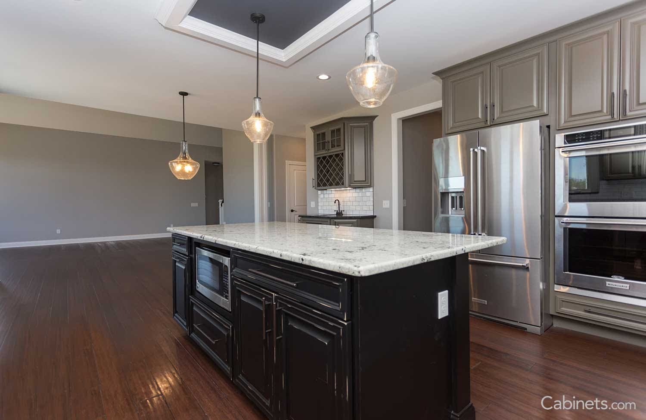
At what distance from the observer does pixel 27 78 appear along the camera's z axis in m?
3.66

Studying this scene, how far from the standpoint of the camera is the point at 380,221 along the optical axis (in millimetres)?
4676

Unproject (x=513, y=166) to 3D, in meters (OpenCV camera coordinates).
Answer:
(1.61, -0.37, 2.60)

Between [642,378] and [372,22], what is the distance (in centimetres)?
266

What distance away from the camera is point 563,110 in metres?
2.46

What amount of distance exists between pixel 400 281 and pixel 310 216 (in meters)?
4.00

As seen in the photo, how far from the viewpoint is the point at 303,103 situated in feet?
15.2

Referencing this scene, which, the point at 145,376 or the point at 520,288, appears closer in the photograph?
the point at 145,376

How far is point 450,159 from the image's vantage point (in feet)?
9.93

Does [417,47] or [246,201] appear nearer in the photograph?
[417,47]

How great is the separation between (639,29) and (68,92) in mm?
5947

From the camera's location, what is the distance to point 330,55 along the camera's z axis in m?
3.10

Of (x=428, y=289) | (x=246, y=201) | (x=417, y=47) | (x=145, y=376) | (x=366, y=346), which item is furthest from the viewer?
(x=246, y=201)

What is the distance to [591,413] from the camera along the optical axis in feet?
5.15

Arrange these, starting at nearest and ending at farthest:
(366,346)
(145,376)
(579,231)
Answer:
(366,346) → (145,376) → (579,231)

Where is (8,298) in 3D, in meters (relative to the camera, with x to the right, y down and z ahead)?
(-3.58, 1.01, 3.52)

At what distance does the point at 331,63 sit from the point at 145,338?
3.12m

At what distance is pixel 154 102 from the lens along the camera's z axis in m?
4.57

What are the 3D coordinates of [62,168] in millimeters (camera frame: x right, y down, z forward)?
(-6875, -1092, 8156)

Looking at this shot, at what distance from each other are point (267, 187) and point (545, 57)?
5035 mm

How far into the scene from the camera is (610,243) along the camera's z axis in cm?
226

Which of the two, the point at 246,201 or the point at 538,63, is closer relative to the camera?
the point at 538,63

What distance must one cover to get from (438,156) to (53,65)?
4197 millimetres
